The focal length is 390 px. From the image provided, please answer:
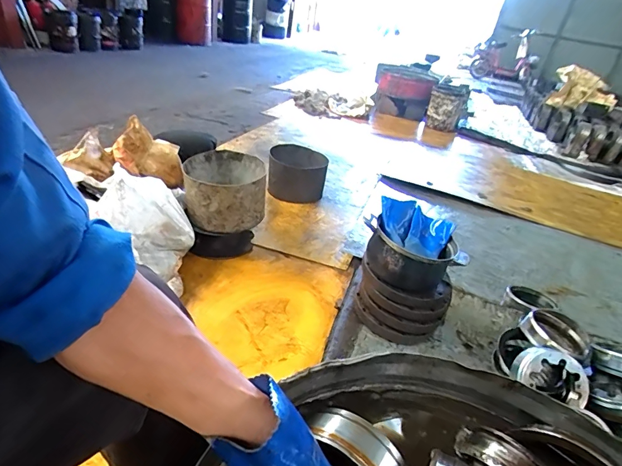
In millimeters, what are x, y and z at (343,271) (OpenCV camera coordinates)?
(116, 141, 1428)

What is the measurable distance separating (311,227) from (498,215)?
96.1cm

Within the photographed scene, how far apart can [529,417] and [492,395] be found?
51 mm

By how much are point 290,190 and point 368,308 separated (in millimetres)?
782

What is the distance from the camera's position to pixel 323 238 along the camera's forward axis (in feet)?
5.199

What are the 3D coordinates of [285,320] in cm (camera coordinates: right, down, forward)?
(-7.6, 26.0, 117.4)

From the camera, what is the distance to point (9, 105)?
0.843 ft

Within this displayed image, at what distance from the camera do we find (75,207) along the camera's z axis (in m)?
0.318

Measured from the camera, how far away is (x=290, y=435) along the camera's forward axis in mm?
347

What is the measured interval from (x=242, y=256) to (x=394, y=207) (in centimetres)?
60.9

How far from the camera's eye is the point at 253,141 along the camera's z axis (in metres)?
2.431

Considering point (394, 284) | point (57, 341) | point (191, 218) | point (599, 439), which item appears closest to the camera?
point (57, 341)

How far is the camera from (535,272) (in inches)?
62.62

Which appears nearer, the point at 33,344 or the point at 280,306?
the point at 33,344

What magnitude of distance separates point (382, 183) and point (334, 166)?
30.5 cm

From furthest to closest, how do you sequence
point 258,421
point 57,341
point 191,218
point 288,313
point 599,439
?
1. point 191,218
2. point 288,313
3. point 599,439
4. point 258,421
5. point 57,341

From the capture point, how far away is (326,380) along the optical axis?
530mm

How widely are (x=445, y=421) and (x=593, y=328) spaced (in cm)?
104.1

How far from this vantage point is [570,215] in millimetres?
2109

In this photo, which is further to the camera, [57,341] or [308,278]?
[308,278]

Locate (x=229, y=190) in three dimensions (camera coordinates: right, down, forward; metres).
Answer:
(-0.257, -0.133, 1.244)

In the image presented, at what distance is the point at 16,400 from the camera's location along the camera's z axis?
0.360 m

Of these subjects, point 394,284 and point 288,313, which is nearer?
point 394,284
